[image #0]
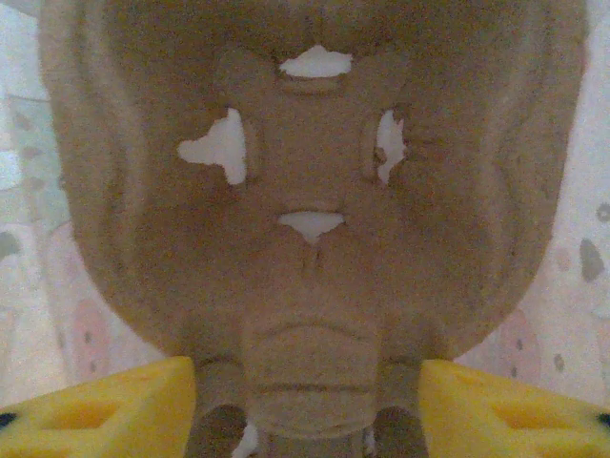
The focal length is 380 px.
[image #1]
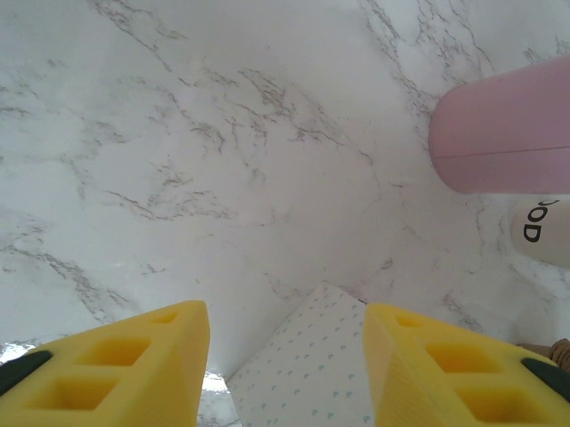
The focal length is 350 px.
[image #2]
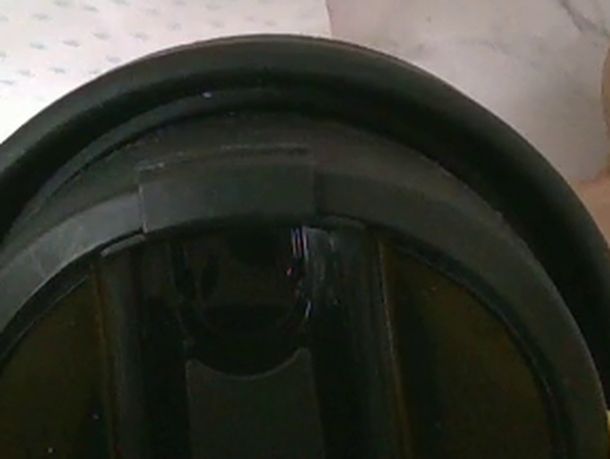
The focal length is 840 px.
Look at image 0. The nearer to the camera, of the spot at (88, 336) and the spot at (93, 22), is the spot at (93, 22).
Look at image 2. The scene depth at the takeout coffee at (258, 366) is 8.2 centimetres.
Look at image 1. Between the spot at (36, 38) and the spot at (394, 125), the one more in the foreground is the spot at (36, 38).
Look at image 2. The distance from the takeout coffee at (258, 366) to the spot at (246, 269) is 1.0 centimetres.
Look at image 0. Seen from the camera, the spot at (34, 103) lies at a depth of 11.6 centimetres.
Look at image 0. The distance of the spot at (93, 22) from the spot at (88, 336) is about 11.2 centimetres.
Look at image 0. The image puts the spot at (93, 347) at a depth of 14.0 centimetres.
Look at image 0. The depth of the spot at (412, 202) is 10.8 centimetres.
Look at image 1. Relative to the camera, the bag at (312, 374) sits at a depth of 19.9 centimetres.
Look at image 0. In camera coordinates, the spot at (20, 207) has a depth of 12.5 centimetres.
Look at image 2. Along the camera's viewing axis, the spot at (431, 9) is 32.0 centimetres out.
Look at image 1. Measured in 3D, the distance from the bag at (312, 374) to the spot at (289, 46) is 22.8 centimetres.
